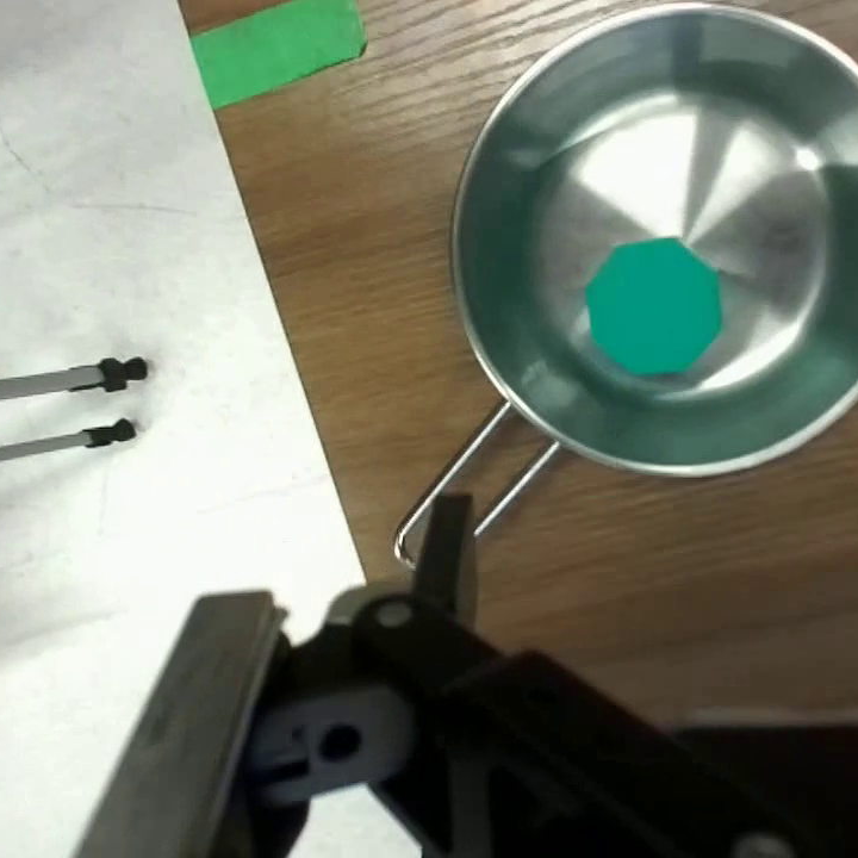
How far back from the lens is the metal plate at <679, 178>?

282 mm

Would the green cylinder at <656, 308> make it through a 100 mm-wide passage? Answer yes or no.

yes

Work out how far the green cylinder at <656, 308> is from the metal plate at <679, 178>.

42 mm

